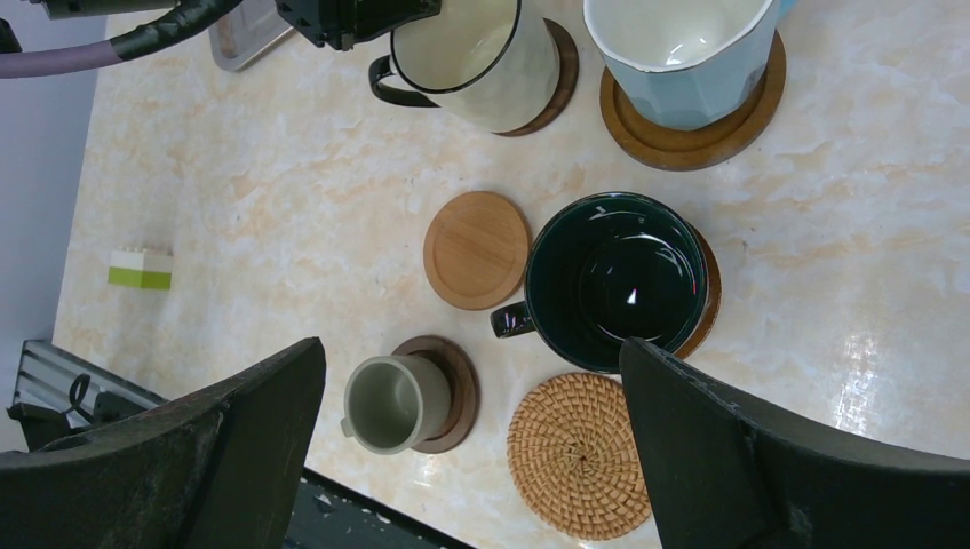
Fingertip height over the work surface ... 0.202 m
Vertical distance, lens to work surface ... 0.335 m
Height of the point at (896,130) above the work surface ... 0.000 m
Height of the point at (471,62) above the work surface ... 0.029 m
